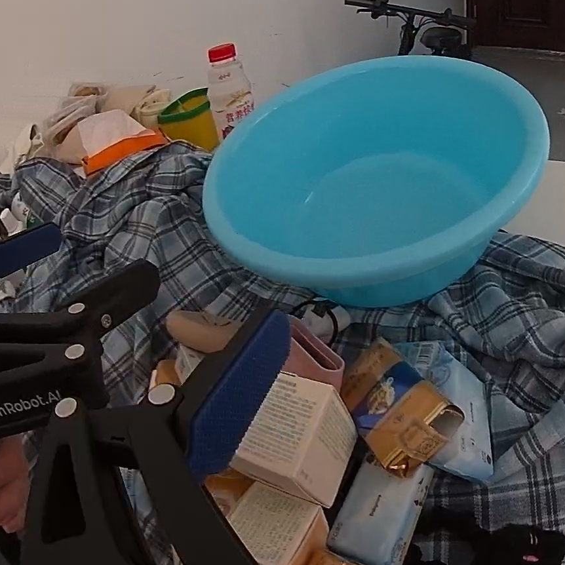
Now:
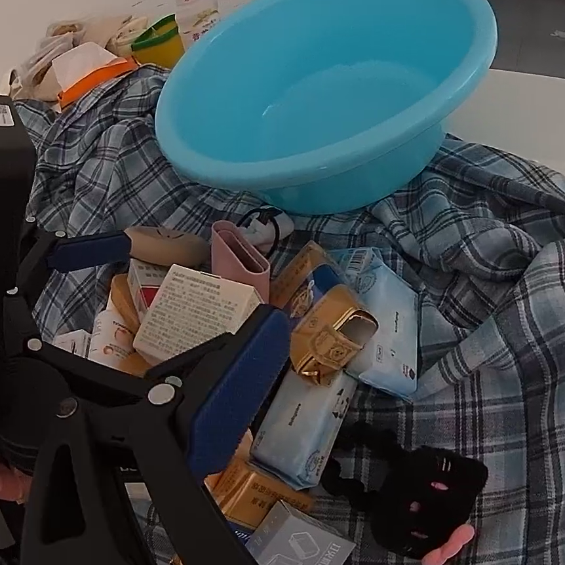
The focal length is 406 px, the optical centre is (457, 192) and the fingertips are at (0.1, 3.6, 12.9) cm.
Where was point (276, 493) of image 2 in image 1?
out of view
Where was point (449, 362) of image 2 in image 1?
[525, 445]
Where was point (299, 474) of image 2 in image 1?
[386, 561]
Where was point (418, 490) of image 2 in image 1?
[510, 564]
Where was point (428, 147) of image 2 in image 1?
[483, 245]
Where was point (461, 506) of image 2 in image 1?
out of view
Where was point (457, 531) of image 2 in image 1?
out of view
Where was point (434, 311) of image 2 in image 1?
[504, 399]
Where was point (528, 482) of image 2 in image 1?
out of view
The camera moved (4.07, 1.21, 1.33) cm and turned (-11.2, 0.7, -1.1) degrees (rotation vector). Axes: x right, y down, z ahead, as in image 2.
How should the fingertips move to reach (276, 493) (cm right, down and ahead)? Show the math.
Match in image 1: out of view, so can't triangulate
Depth by eye: about 15.0 cm
Right of the camera: about -9.3 cm
Down from the camera: about 15.5 cm
Offset = (right, down, depth) - fingertips = (-9.3, 15.5, 15.0) - (0.1, 3.6, 12.9) = (-9.4, 11.9, 2.1) cm
Between the fingers? no
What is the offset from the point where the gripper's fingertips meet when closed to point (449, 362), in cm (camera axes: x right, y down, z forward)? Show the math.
Match in image 1: (525, 445)
Lens distortion: too large to triangulate
Depth by eye: about 22.3 cm
Right of the camera: about -0.5 cm
Down from the camera: about 10.0 cm
Offset = (right, down, depth) - fingertips = (-0.5, 10.0, 22.3) - (0.1, 3.6, 12.9) = (-0.6, 6.4, 9.4) cm
Between the fingers? no
